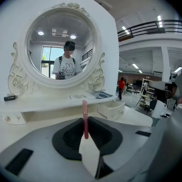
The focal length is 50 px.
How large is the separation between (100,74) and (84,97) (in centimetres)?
22.6

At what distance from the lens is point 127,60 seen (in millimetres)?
3345

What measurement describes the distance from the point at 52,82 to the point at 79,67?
0.191 m

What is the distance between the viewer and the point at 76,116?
0.883ft

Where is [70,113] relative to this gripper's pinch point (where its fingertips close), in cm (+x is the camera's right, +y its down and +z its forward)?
(-11.1, 8.0, 17.3)

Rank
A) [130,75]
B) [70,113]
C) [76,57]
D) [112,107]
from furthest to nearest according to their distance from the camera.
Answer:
[130,75]
[112,107]
[76,57]
[70,113]

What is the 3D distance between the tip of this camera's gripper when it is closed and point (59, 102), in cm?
17.2

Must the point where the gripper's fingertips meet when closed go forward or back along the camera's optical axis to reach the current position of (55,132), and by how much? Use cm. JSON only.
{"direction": "back", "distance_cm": 6.4}

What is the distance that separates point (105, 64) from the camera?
481mm

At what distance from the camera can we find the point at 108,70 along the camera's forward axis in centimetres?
52.0

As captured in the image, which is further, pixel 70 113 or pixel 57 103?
pixel 70 113

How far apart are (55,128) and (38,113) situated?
30.3 cm

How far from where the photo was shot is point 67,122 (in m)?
0.079

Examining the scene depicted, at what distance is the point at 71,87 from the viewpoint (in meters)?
0.305

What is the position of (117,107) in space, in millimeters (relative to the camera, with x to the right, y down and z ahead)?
(136, 84, 258)

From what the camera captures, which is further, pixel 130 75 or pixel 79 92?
pixel 130 75

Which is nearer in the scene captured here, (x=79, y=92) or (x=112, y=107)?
(x=79, y=92)

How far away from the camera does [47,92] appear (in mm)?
239

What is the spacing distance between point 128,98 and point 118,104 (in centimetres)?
426.2

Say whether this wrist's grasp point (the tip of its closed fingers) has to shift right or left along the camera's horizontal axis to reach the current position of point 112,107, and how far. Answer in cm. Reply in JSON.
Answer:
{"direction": "right", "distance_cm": 16.6}

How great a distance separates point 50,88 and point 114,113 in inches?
13.94

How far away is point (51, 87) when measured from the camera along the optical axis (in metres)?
0.240

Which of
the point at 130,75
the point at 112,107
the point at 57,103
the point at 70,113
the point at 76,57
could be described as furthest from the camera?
the point at 130,75

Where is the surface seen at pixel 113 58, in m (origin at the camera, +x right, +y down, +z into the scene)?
(0.257, -0.359, 0.527)

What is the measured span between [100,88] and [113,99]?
0.449 feet

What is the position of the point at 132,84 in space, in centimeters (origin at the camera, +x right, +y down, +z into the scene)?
(401.1, -57.4, 451.8)

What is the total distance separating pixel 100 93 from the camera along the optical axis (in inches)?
15.79
